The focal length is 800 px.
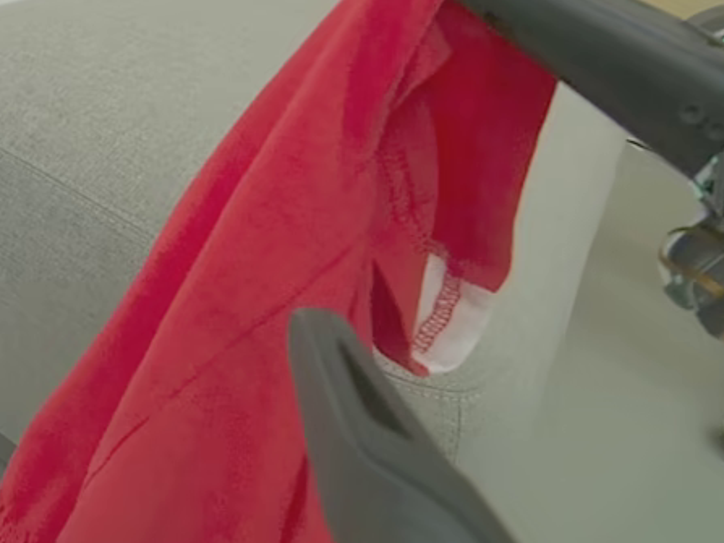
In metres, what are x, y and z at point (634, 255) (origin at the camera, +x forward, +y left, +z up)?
(1.461, -0.432, 0.027)

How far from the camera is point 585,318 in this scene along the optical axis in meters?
1.245

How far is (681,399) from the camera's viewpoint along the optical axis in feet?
3.857

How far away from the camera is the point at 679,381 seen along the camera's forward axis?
120.6 cm

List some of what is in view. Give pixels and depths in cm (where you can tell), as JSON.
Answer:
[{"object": "hanging clothing", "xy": [232, 339]}, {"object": "seat", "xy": [21, 98], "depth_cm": 51.5}]

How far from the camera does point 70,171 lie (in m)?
0.490

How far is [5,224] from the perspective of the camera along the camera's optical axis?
490 millimetres

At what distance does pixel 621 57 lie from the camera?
194 millimetres

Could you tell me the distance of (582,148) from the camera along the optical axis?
807 millimetres

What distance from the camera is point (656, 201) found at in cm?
167.0

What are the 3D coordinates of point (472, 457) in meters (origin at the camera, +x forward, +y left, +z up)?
(0.483, -0.058, -0.105)

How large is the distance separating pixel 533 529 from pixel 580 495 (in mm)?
96
